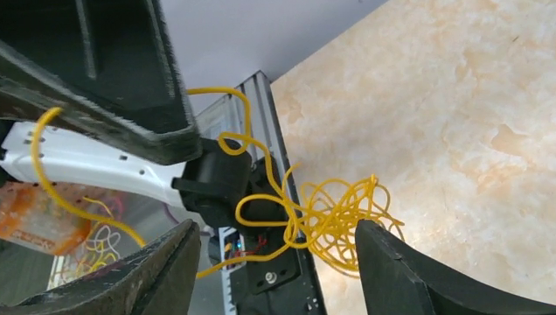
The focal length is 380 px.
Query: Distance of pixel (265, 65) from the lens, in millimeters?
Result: 708
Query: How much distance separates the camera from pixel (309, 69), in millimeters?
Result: 626
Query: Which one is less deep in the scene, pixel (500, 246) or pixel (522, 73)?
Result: pixel (500, 246)
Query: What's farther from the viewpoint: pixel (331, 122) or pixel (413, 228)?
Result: pixel (331, 122)
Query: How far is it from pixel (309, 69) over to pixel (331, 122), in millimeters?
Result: 133
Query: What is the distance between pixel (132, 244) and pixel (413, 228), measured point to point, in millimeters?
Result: 494
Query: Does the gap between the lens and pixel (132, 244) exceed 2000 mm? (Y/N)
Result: N
